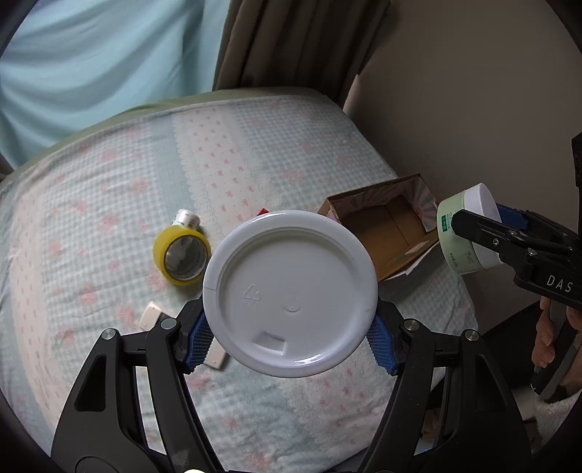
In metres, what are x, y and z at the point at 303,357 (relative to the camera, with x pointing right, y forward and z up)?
(0.005, 0.079, -0.054)

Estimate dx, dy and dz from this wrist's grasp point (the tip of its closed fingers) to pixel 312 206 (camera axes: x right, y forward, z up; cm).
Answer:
(4.8, 37.4, 7.2)

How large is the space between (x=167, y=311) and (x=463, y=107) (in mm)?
941

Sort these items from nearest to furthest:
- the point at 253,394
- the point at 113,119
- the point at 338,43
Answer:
the point at 253,394
the point at 113,119
the point at 338,43

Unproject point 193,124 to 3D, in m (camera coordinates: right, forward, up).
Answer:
(-0.270, 0.537, 0.272)

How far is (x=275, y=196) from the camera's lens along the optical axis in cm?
49.2

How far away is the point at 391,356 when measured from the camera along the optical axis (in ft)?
0.202

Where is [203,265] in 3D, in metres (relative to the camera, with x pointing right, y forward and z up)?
(-0.150, 0.361, -0.074)

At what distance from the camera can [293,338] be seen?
81mm

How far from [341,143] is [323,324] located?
64.6cm

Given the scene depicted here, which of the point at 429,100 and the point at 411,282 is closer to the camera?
the point at 411,282

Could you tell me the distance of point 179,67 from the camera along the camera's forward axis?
665 millimetres

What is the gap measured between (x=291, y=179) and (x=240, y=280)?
0.457m

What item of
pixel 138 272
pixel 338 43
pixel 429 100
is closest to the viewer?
pixel 138 272

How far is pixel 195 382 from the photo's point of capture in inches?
10.94

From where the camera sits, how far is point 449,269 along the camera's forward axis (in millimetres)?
504

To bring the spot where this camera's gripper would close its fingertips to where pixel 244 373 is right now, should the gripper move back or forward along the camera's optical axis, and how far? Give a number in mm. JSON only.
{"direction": "forward", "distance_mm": 179}

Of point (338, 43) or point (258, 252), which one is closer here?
point (258, 252)

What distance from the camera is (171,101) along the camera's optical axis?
568 millimetres

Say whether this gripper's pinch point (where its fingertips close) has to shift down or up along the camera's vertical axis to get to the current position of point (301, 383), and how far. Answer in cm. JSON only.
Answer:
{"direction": "down", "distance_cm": 24.6}

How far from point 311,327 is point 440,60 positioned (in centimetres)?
85.8

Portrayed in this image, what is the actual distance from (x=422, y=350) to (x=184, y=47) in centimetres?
101.3

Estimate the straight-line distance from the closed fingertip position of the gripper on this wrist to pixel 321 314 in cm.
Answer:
4.8

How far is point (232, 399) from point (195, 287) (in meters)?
0.211

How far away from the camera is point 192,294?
354mm

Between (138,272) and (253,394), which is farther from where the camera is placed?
(138,272)

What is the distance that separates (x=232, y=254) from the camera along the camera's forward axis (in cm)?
8.4
